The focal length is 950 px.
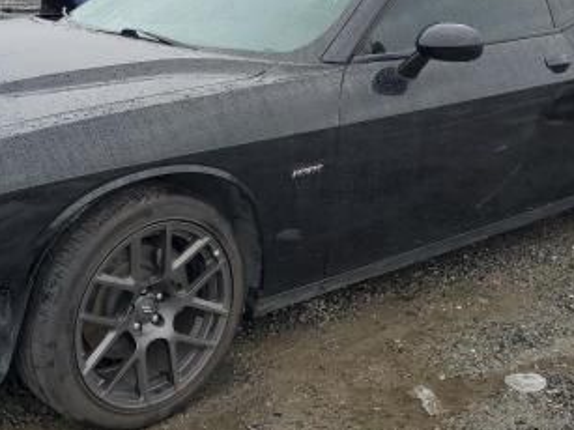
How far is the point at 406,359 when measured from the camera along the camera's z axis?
137 inches

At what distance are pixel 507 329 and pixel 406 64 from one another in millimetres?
1120

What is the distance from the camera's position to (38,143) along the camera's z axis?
8.42ft

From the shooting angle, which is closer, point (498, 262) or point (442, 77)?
point (442, 77)

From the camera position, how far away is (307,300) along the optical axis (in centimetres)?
351

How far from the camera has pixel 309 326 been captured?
371 centimetres

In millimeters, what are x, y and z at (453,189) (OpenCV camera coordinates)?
(636, -98, 3701)

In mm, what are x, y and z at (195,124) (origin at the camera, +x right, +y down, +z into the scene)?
(-278, -275, 2876)

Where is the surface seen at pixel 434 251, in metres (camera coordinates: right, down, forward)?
(0.57, 0.14, 3.78)

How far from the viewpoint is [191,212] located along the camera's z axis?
113 inches

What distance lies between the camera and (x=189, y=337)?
303cm

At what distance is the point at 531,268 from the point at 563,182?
41 cm

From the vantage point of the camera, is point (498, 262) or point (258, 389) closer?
point (258, 389)

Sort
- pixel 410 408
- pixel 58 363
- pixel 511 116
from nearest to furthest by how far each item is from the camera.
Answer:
pixel 58 363
pixel 410 408
pixel 511 116

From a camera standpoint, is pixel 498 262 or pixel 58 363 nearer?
pixel 58 363

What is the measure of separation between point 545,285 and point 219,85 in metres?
1.88

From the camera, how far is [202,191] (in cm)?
296

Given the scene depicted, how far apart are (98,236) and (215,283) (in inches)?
20.7

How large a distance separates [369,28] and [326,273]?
0.88 meters

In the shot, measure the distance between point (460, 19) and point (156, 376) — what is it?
1814 mm

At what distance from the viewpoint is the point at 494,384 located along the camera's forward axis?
11.0ft

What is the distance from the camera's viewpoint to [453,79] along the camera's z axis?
3590 mm

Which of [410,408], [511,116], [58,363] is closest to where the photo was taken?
[58,363]
